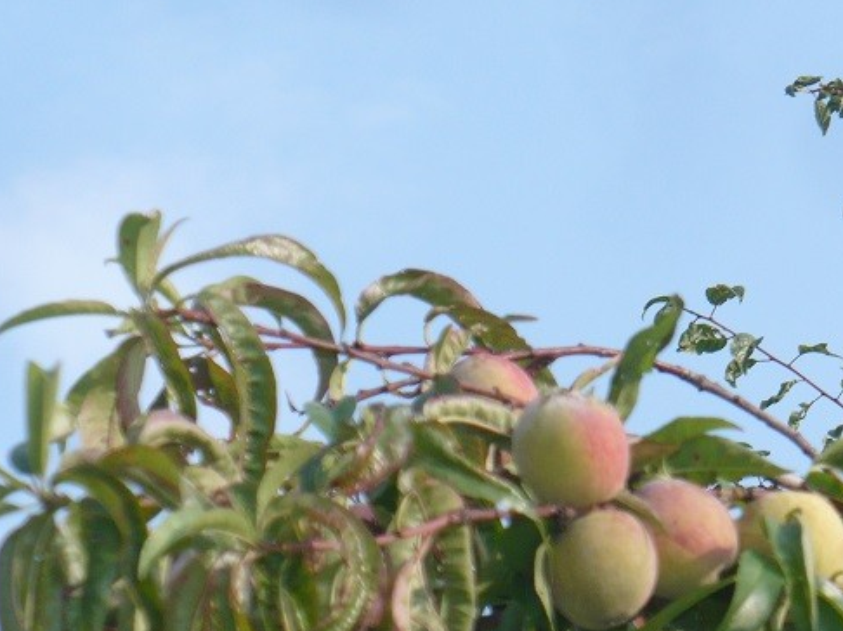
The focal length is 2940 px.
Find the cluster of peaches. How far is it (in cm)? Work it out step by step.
Pixel: (635, 522)
Endpoints: (451, 373), (840, 574)
Size in the image = √((840 − 451)² + (574 − 373)²) = 438 px
Real size ≈ 20.4 cm
Depth = focal length × real size ÷ size in the image = 2940 × 20.4 ÷ 438 = 136.9 cm
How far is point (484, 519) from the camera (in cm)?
135.9
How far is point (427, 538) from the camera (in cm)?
132.7
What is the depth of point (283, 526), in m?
1.292
